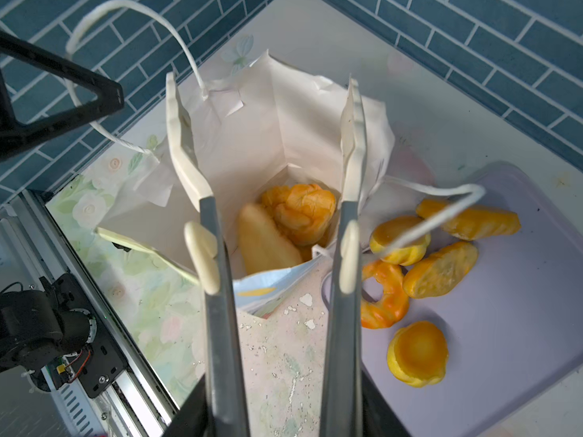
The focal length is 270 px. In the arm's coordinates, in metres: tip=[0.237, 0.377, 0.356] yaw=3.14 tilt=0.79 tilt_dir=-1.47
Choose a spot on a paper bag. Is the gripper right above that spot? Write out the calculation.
Paper bag: pixel (254, 117)
Spot straight below the gripper: (299, 337)
Error right in the image ≈ -0.033 m
Error up in the image ≈ 0.202 m
Image right, in the arm's axes = (cos(yaw), sin(yaw)) = (cos(3.14), sin(3.14)) = (-1.000, 0.002)
Image up, in the arm's axes = (-sin(yaw), cos(yaw)) = (-0.002, -1.000)
Move = error right * image right + error up * image up = -0.033 * (-1.000, 0.002) + 0.202 * (-0.002, -1.000) = (0.033, -0.202) m
New position = tip + move = (0.237, 0.377) + (0.033, -0.202) = (0.270, 0.175) m
Distance to move = sqrt(0.033^2 + (-0.202)^2) = 0.205 m
Lined up (within 0.02 m)? 0.205 >= 0.02, so no
